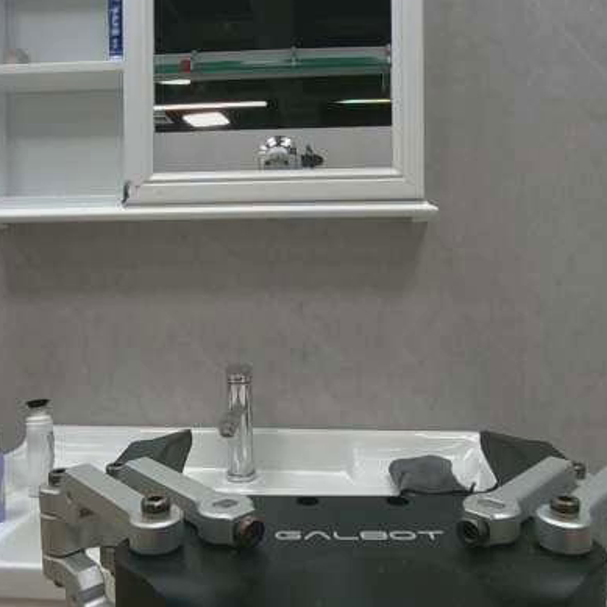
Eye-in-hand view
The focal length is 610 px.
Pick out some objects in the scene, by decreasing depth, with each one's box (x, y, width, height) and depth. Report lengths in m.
- white pump bottle: [25, 399, 30, 99]; 0.935 m
- chrome faucet: [218, 364, 38, 118]; 0.926 m
- dark gray cloth: [389, 456, 78, 39]; 0.893 m

